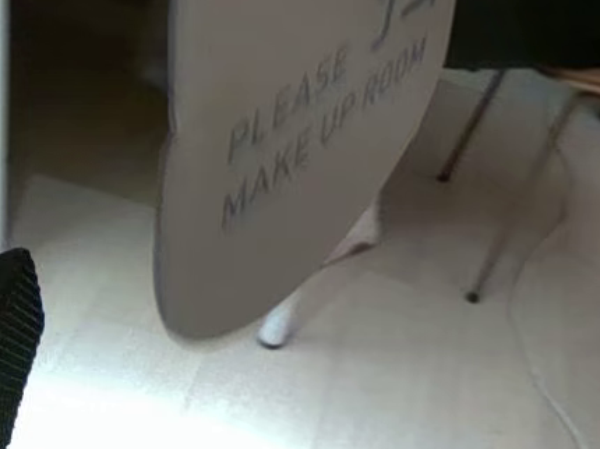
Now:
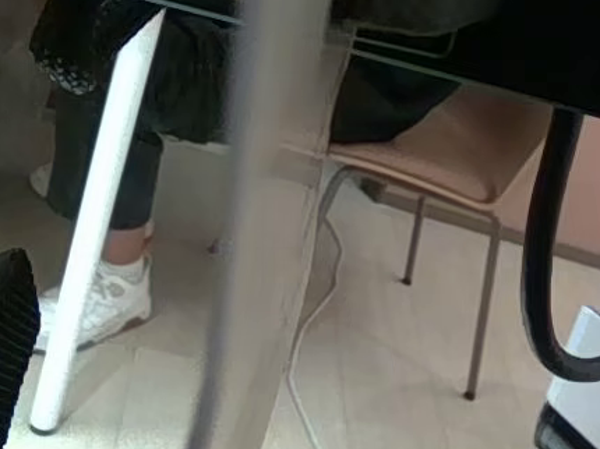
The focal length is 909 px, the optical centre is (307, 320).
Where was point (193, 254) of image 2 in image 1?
[423, 183]
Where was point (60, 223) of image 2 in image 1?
hidden
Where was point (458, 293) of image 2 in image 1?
out of view
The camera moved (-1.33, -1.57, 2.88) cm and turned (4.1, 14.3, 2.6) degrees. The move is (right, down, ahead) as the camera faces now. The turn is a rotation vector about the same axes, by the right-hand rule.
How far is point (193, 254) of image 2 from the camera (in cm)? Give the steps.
Same point in image 1: (423, 183)
Lens distortion: small
Without the rotation = (423, 183) rotated by (-4.1, -14.3, -2.6) degrees = (190, 249)
Disparity in y = 249 - 254 = -5 px, too small to triangulate
Estimated depth ≈ 194.1 cm
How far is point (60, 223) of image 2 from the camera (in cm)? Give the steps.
Same point in image 1: hidden, so can't triangulate
Estimated depth ≈ 180.5 cm
